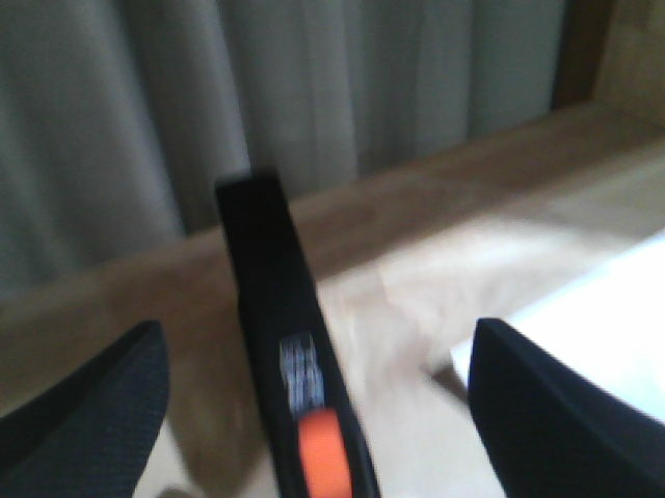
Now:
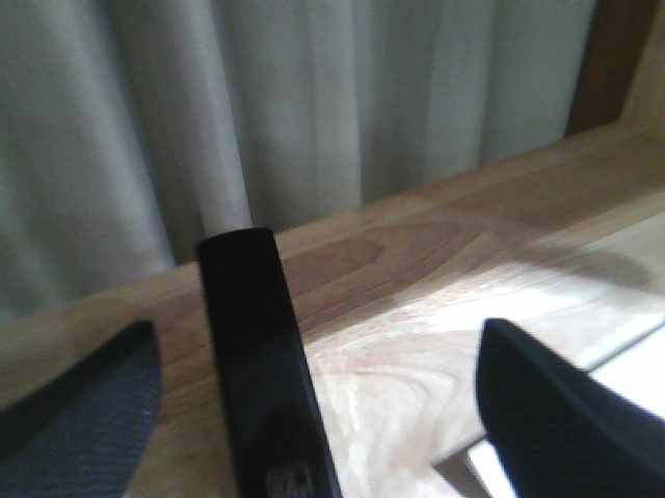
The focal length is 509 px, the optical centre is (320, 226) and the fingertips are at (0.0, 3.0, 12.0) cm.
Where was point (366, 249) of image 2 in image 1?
[361, 213]
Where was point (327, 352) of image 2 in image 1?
[329, 292]
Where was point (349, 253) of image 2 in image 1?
[346, 217]
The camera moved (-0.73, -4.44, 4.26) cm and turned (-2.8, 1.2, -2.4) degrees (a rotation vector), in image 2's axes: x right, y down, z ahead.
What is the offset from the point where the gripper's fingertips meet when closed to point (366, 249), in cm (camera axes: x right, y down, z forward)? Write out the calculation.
Same point in image 1: (361, 213)
Lens distortion: small
Corrected for the turn = (361, 213) rotated by (2.8, -1.2, 2.4) degrees = (351, 190)
Parallax in y = 190 - 249 = -59 px
Pixels from centre = 190 - 226 = -36 px
Depth = (focal length · move down - pixels from centre · move ahead) / parallax = (509 · (-4.44) - (-36) · 4.26) / (-59) = (-2259.96 - (-153.36)) / (-59) = -2106.6 / (-59) = 35.7 cm
Right of the camera = (x - centre x) · depth / focal length = (366 - 320) · 35.7 / 509 = 3.2 cm
Down from the camera = (y - centre y) · depth / focal length = (249 - 226) · 35.7 / 509 = 1.6 cm
From the fingertips = (right, down, depth) - fingertips = (3.2, 1.6, 35.7) - (0.0, 3.0, 12.0) = (3.2, -1.4, 23.7) cm
Would closing now pinch that exact spot? no
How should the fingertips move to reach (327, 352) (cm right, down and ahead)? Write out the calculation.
Same point in image 1: (329, 292)
Lens distortion: small
Corrected for the turn = (329, 292) rotated by (2.8, -1.2, 2.4) degrees = (316, 267)
Parallax in y = 267 - 352 = -85 px
Pixels from centre = 267 - 226 = 41 px
Depth = (focal length · move down - pixels from centre · move ahead) / parallax = (509 · (-4.44) - 41 · 4.26) / (-85) = (-2259.96 - 174.66) / (-85) = -2434.62 / (-85) = 28.6 cm
Right of the camera = (x - centre x) · depth / focal length = (327 - 320) · 28.6 / 509 = 0.4 cm
Down from the camera = (y - centre y) · depth / focal length = (352 - 226) · 28.6 / 509 = 7.1 cm
From the fingertips = (right, down, depth) - fingertips = (0.4, 7.1, 28.6) - (0.0, 3.0, 12.0) = (0.4, 4.1, 16.6) cm
Would closing now pinch that exact spot? no
